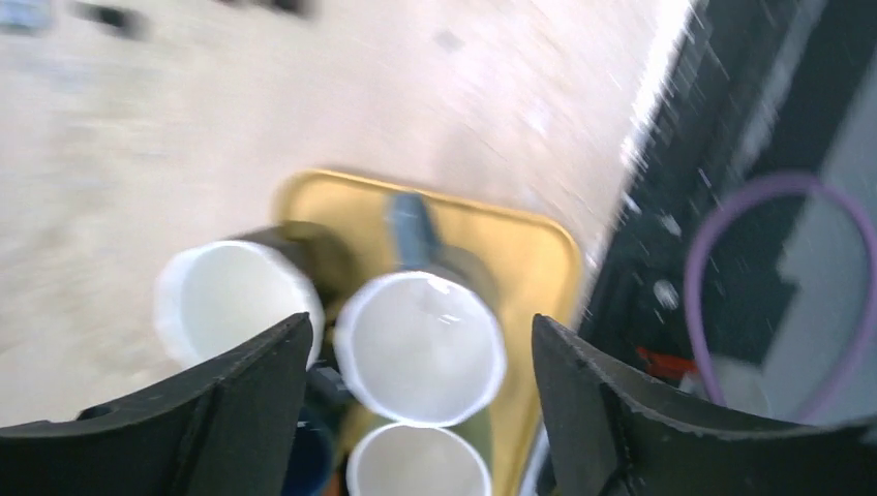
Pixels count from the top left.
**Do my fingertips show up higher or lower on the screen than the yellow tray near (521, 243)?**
Lower

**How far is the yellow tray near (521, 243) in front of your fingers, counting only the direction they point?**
5 in

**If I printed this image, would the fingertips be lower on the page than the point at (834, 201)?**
Yes

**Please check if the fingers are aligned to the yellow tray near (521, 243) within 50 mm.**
No

